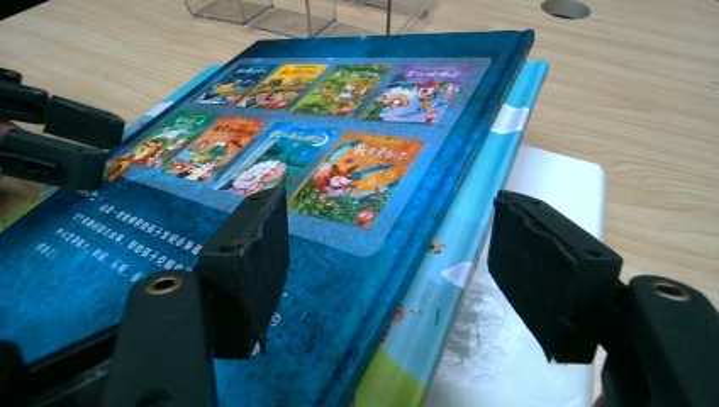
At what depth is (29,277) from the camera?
0.546ft

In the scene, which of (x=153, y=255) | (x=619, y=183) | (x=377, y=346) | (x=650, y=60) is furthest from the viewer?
(x=650, y=60)

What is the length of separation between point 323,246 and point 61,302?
0.366ft

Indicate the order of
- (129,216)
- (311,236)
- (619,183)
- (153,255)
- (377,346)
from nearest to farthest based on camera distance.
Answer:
1. (377,346)
2. (311,236)
3. (153,255)
4. (129,216)
5. (619,183)

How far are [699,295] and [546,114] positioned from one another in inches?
9.98

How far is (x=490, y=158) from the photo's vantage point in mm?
148

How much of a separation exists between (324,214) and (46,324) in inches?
4.37

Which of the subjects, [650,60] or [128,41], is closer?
[650,60]

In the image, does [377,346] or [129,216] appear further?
[129,216]

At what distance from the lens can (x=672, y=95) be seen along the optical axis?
29.5cm

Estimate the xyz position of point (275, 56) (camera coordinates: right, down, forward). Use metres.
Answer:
(-0.060, -0.107, 0.268)

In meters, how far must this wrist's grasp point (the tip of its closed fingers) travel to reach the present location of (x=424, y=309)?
0.028

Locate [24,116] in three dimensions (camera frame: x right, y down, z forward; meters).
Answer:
(-0.200, -0.052, 0.219)

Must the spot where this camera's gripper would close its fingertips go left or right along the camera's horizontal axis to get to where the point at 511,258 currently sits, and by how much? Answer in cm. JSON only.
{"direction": "right", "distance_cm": 2.9}

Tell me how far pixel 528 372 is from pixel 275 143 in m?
0.151

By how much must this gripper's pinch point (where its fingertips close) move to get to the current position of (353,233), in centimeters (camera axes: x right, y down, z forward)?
(-1.0, 0.3, 1.1)

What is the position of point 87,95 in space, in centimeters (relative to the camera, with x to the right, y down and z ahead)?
(-23.6, -9.4, 31.8)

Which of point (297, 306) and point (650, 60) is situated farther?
point (650, 60)

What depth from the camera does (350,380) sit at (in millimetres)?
84

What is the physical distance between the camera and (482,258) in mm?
163

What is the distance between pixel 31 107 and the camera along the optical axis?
0.712 feet

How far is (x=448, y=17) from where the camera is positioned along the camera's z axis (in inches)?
15.17

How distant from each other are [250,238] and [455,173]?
0.278 ft

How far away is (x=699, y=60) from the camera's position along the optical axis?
324mm

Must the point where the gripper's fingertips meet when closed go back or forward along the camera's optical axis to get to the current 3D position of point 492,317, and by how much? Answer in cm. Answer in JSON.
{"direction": "forward", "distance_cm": 3.5}

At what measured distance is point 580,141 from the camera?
264mm

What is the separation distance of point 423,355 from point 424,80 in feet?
0.466
